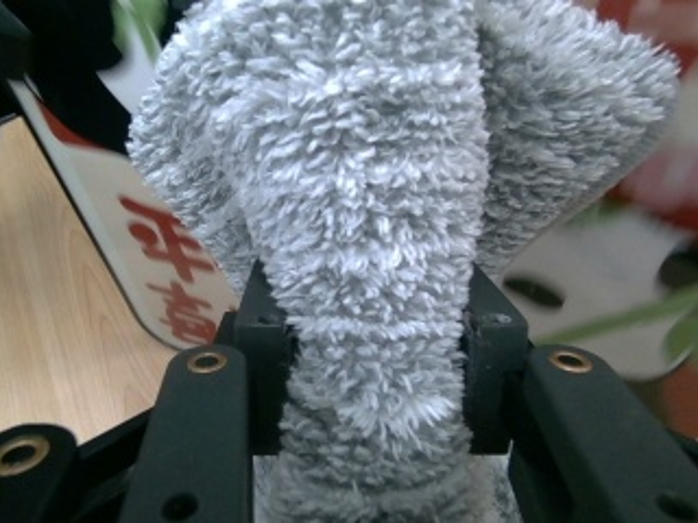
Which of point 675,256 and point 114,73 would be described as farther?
point 114,73

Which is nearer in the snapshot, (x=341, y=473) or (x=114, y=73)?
(x=341, y=473)

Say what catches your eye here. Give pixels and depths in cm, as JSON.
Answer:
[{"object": "fluffy grey cloth", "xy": [374, 219], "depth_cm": 7.5}]

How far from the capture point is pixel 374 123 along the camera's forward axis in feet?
0.24

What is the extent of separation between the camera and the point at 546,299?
16.6cm

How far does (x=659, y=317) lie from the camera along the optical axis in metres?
0.15

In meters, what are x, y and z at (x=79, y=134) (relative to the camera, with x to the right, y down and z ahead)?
(-0.115, -0.055, 0.195)

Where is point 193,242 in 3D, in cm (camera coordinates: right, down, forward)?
(-7.3, -0.9, 21.7)

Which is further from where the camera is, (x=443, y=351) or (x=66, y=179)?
(x=66, y=179)

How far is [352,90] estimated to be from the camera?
0.230ft

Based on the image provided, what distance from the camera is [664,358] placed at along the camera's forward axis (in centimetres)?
16.3

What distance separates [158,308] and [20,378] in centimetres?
13.3

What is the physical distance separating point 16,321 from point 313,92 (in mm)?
369

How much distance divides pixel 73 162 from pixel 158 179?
0.15 meters

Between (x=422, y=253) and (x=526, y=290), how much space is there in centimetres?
10.4

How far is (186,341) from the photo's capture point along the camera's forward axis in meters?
0.29

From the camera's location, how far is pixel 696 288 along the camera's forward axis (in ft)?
0.47

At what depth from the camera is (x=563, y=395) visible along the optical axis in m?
0.07
